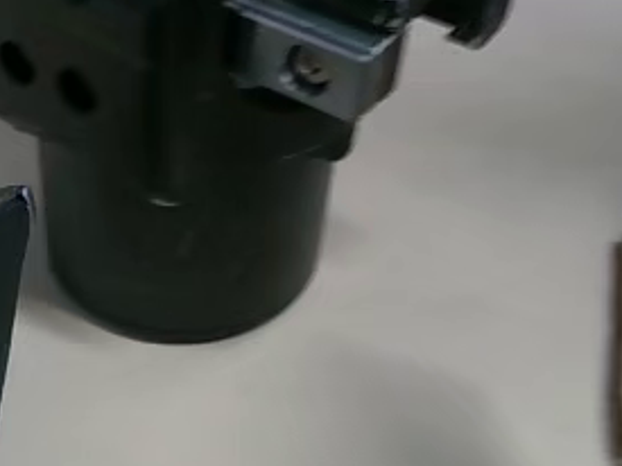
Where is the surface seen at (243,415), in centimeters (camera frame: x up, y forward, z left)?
(-2.7, 13.6, 1.0)

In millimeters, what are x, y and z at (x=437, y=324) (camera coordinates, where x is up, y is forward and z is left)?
(-15, 154, -21)

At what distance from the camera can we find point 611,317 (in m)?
0.159

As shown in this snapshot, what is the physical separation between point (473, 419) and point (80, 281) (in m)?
0.064

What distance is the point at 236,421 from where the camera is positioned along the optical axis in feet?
0.443

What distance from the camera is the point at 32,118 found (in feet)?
0.360

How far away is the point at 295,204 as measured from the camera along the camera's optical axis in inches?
5.07

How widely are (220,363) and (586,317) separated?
64 millimetres

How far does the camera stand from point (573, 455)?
0.450 feet

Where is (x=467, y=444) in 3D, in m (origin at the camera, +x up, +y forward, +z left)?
(-0.031, 0.137, -0.023)

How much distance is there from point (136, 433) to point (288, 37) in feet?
0.218

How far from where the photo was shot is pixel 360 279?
0.160 metres

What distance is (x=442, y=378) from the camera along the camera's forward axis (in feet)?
0.477

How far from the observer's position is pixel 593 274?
0.167 meters

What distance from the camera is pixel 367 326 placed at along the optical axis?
0.498ft
